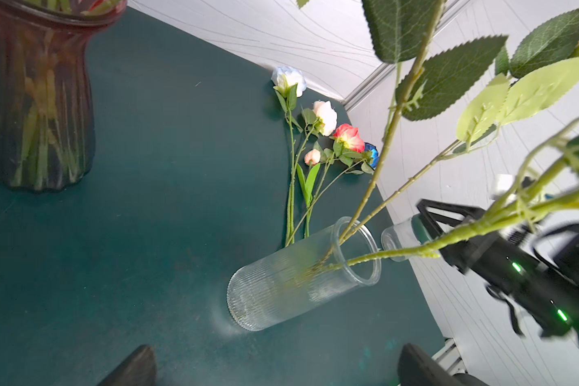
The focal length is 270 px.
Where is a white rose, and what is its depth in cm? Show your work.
Location: (322, 108)
Edge pixels: (320, 101), (332, 131)
Apparent size = sqrt((332 - 320)**2 + (131 - 101)**2) = 32 px
Real size ~ 7.9 cm
Depth = focal length * real size / apparent size = 270 * 7.9 / 32 = 66.7 cm
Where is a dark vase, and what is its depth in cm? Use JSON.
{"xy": [30, 111], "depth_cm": 22.7}
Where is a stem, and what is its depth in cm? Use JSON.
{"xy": [111, 5], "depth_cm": 18.9}
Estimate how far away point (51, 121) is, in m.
0.24
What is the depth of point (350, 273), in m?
0.25
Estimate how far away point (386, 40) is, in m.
0.15
